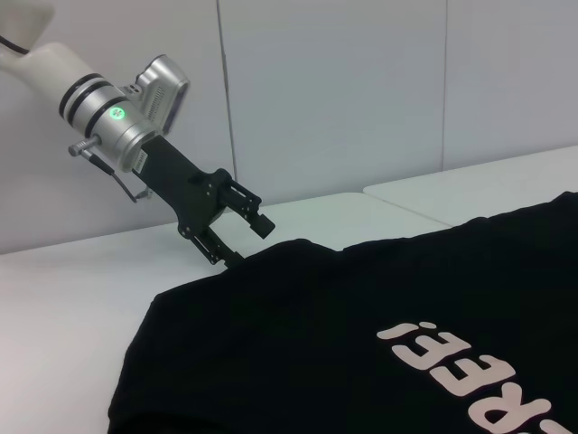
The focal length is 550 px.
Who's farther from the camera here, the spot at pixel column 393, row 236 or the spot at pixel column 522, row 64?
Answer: spot at pixel column 522, row 64
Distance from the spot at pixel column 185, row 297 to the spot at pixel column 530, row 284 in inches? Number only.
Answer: 12.7
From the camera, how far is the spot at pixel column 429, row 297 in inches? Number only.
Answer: 19.7
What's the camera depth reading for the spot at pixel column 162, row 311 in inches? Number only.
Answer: 19.6
